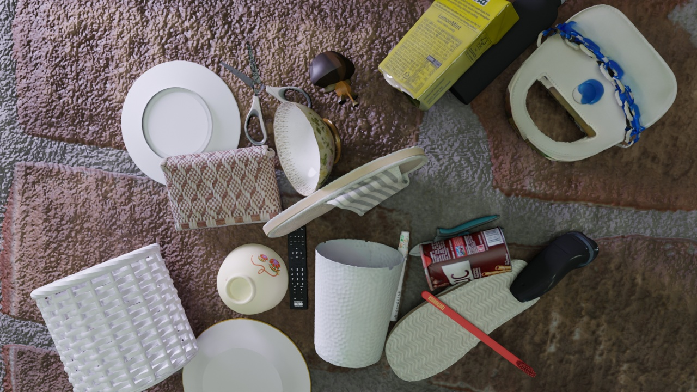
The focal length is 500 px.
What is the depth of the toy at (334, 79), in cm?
75.8
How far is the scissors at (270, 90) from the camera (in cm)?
79.8
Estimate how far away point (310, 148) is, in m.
0.72
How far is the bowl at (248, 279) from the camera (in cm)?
80.4
